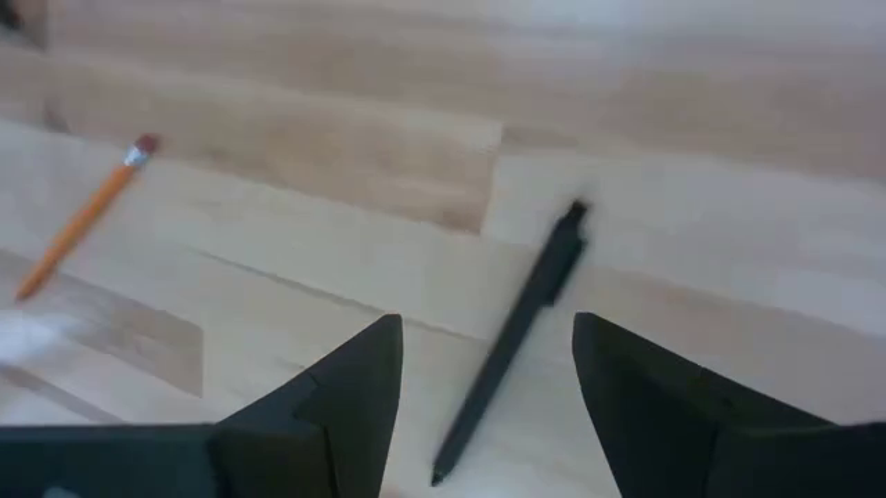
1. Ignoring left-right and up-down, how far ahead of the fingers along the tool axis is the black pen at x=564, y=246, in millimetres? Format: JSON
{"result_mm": 57}
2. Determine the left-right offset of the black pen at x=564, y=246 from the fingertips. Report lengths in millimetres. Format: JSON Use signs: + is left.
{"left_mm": -32}
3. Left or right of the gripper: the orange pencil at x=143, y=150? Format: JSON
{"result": "left"}
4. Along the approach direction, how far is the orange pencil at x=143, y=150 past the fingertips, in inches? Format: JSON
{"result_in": 5.5}
